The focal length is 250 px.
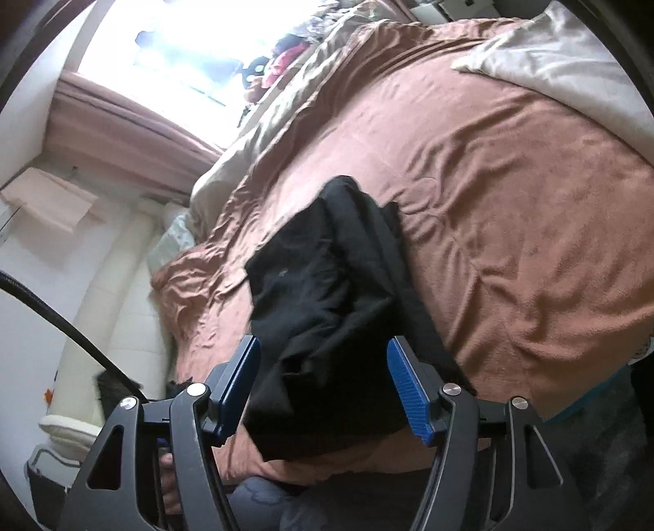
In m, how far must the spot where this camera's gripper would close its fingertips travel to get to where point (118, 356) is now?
1.351

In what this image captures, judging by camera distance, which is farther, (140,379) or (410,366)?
(140,379)

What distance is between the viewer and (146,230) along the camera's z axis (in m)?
1.547

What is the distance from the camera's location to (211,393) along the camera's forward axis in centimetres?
7.5

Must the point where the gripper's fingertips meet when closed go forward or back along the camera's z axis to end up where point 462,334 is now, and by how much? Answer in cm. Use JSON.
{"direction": "forward", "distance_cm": 6.9}

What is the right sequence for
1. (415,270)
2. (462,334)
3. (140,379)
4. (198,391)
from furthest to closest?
(140,379), (415,270), (462,334), (198,391)

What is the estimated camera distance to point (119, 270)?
1.217 metres

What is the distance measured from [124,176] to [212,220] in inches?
42.92

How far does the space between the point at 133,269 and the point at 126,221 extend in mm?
616

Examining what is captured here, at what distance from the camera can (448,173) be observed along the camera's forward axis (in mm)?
288

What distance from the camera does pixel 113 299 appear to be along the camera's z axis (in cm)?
108.4

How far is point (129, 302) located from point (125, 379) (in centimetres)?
123.8

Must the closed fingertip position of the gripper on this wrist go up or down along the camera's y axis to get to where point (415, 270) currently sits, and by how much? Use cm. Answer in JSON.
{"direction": "up", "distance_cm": 4.3}

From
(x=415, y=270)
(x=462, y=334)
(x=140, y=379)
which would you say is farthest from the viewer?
(x=140, y=379)

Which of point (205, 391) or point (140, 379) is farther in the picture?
point (140, 379)

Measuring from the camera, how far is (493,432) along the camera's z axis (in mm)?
60

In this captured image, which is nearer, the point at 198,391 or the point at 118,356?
the point at 198,391

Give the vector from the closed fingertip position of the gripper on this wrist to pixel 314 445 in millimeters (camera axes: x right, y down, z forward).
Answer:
(-12, 159, 116)

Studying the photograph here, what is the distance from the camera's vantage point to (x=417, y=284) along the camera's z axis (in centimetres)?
25.7

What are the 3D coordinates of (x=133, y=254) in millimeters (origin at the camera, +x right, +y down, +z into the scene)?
(-1291, -148, 1361)

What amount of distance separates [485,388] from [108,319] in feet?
5.121

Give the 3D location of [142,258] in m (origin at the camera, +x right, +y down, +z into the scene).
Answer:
(-1.225, -0.120, 1.392)

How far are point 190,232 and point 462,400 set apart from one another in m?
1.492

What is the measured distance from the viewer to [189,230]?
129.1 cm

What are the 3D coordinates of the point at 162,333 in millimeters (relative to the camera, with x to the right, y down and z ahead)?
(-859, 303, 1125)

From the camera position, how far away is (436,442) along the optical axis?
0.205ft

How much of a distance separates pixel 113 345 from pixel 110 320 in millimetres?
156
